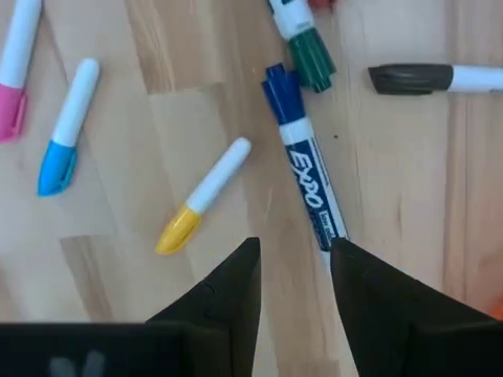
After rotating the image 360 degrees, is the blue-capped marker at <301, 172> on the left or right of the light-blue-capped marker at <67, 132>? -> right
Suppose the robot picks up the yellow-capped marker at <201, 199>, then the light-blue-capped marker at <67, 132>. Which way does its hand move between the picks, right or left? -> left
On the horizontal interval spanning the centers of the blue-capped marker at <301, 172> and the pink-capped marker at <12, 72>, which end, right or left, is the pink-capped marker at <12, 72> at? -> left
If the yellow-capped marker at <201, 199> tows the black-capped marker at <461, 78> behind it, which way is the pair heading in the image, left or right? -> left
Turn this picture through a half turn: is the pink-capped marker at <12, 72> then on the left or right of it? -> right
